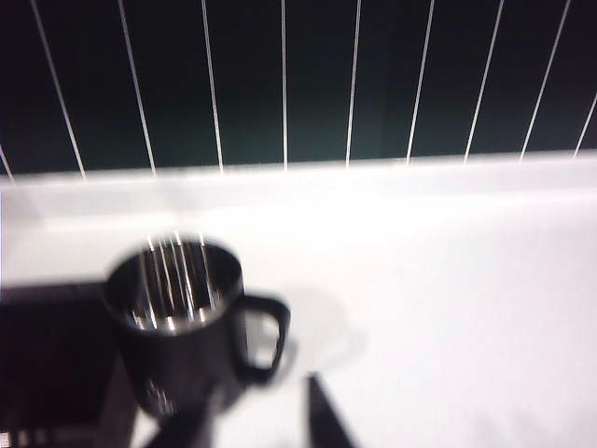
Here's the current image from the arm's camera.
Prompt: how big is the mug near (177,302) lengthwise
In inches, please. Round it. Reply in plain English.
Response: In real life, the mug near (177,302) is about 5 inches long.

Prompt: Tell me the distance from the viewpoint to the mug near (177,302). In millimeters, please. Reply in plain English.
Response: Along the camera's viewing axis, the mug near (177,302) is 306 millimeters out.

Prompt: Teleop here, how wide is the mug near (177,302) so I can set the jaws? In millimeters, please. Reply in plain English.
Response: A grasp on the mug near (177,302) requires a jaw opening of about 89 millimeters.

